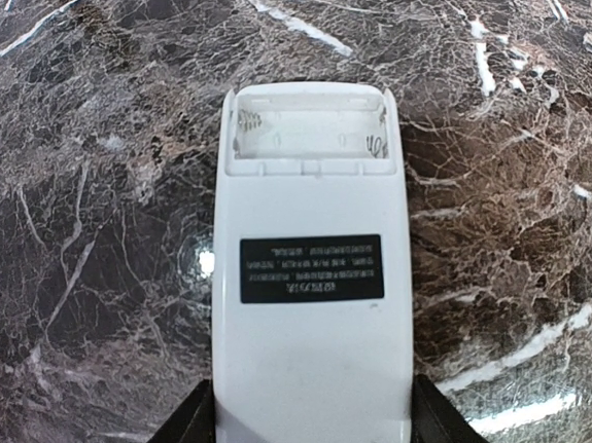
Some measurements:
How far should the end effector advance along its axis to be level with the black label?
1.3 cm

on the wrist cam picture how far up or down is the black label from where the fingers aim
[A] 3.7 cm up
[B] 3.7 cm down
[A]

